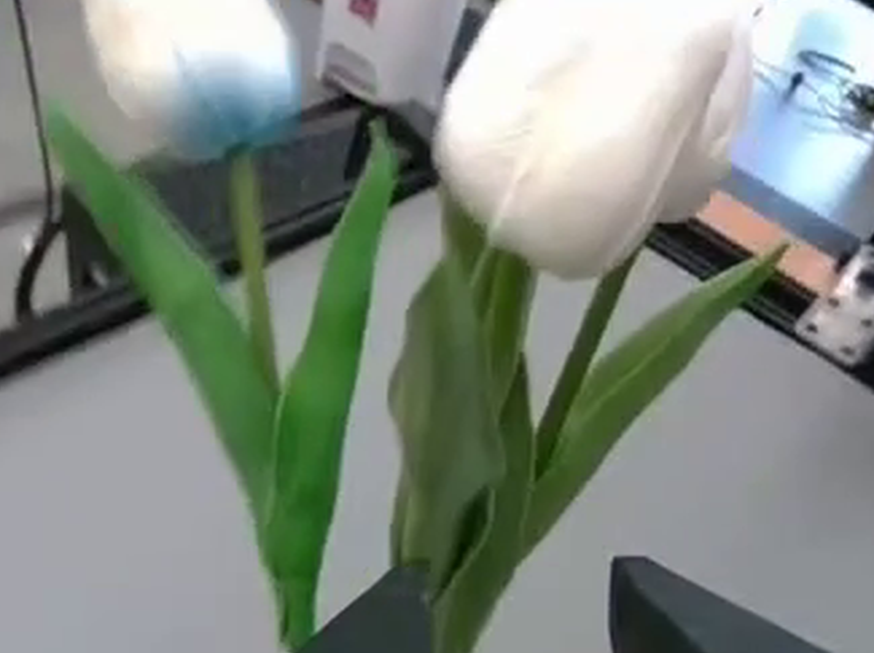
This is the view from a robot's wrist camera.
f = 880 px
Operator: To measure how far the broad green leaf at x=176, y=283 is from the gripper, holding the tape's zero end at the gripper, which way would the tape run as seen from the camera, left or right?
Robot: Left.
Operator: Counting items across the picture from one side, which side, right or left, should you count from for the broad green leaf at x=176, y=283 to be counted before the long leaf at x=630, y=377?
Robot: Left.
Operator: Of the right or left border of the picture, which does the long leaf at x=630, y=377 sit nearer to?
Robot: Right.
